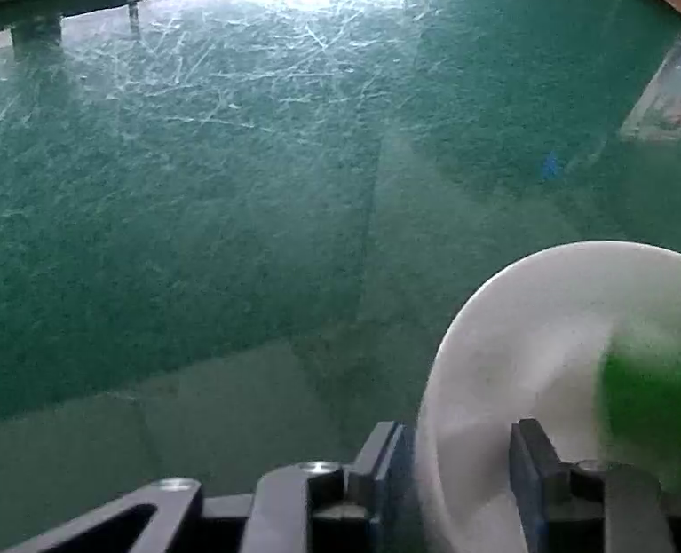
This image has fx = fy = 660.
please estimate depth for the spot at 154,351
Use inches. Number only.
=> 7.1
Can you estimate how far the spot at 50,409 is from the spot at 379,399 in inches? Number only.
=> 3.6
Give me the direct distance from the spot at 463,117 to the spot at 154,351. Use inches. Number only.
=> 6.2
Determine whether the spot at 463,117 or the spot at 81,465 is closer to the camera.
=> spot at 81,465
